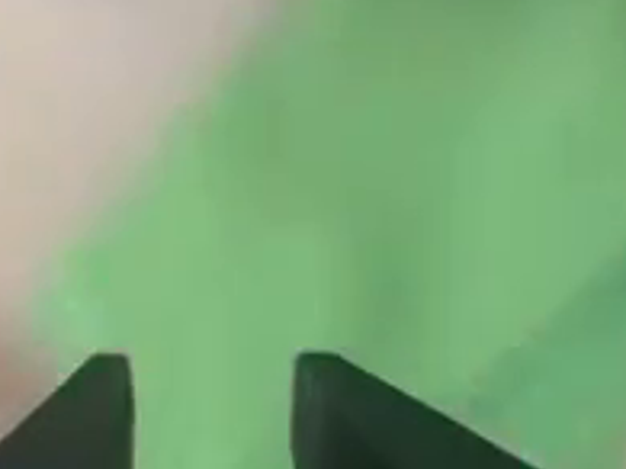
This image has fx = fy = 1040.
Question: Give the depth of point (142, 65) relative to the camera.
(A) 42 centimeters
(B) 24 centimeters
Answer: B

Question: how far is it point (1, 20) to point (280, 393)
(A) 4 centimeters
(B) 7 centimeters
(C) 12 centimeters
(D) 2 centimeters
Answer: C

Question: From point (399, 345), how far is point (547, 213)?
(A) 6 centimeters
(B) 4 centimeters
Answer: B

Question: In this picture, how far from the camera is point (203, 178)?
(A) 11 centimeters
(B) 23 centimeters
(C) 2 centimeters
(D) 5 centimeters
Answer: B

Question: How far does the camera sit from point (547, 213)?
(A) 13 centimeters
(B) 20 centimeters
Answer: B

